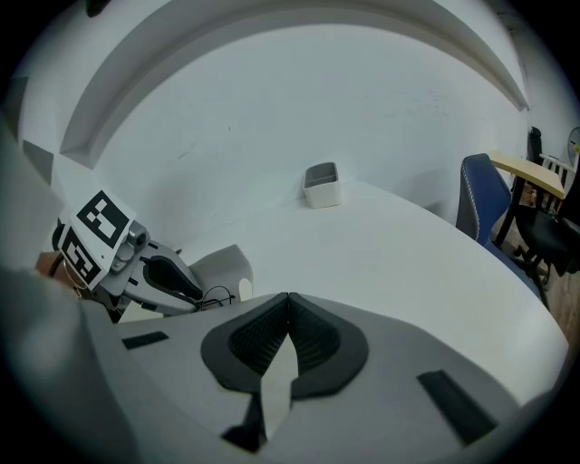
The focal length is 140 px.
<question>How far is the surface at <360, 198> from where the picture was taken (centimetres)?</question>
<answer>31.6 centimetres</answer>
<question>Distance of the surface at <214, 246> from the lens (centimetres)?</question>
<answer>36.0 centimetres</answer>
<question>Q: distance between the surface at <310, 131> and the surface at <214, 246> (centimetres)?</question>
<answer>42.4 centimetres</answer>
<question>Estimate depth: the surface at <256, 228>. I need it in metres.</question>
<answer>0.357 metres</answer>
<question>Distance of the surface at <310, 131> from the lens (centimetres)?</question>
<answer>33.5 centimetres</answer>
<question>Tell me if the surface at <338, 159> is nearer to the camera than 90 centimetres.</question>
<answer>yes</answer>
